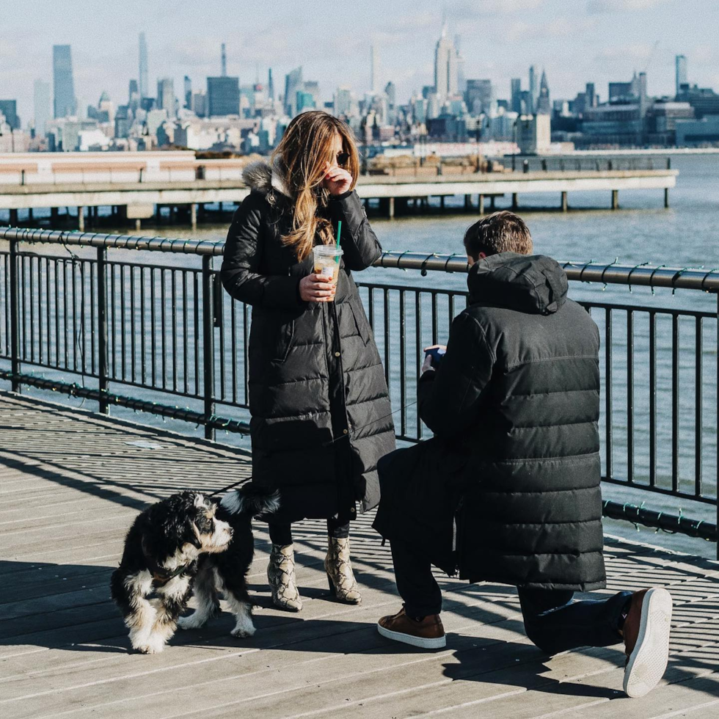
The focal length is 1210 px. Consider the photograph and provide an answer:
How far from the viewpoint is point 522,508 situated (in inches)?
144

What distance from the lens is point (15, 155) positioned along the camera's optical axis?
5759cm

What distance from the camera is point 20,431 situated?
783 cm

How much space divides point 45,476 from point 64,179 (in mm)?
51689

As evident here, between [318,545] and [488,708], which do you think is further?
[318,545]

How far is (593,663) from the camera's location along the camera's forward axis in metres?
3.92

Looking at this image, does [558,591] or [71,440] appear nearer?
[558,591]

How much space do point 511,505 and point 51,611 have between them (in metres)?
1.88

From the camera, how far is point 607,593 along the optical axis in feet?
15.2

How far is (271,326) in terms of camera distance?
4.38 m

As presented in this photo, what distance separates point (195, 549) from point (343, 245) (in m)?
1.23

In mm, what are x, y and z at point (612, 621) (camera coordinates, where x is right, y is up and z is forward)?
(771, -797, 3703)

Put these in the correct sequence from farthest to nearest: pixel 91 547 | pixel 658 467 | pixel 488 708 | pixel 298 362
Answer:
pixel 658 467 > pixel 91 547 > pixel 298 362 > pixel 488 708

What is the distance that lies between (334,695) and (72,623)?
3.95 feet

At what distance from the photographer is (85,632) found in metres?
4.30

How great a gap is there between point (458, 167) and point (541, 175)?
9.57m

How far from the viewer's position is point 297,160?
428 centimetres

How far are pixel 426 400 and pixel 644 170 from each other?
78017mm

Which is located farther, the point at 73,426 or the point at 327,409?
the point at 73,426

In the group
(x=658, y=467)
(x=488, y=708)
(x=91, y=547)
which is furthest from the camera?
(x=658, y=467)

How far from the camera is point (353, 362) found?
4387 millimetres

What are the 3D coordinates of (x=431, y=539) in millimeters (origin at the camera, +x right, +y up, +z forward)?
(229, -571, 3854)

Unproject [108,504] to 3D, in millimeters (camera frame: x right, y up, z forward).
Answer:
(-1253, -723, 6059)
